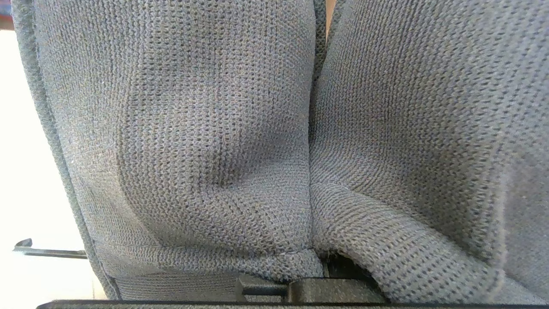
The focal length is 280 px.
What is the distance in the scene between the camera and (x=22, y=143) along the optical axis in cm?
65.6

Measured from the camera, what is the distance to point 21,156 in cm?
64.8

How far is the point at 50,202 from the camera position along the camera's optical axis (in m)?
0.62

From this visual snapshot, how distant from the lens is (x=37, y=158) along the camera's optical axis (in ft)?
2.12

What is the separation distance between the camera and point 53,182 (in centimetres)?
63.2

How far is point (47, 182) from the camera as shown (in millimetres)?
632

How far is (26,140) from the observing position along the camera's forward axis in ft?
2.16

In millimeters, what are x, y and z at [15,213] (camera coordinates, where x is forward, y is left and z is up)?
(610, 581, -132)

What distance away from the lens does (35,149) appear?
0.65 metres

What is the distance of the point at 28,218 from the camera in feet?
2.00
